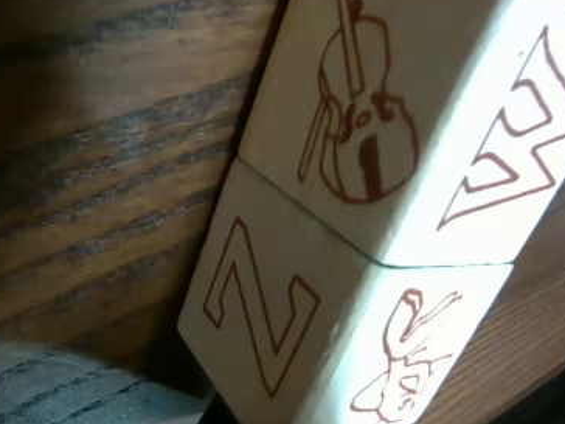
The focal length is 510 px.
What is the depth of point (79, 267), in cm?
6.6
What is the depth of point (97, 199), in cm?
6.2
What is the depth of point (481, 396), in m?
0.19
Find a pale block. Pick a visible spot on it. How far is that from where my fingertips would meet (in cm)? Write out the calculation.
Where the fingertips would meet: pixel (249, 414), depth ≈ 9.5 cm
Pale block: pixel (326, 334), depth ≈ 5.7 cm
Forward = object depth - fingertip depth = 5.7 - 9.5 = -3.8 cm
Right of the fingertips ≈ 0.9 cm
Down from the fingertips ≈ -2.2 cm
Total distance = √(forward² + right² + down²) = √((-3.8)² + 0.9² + (-2.2)²) = 4.5 cm
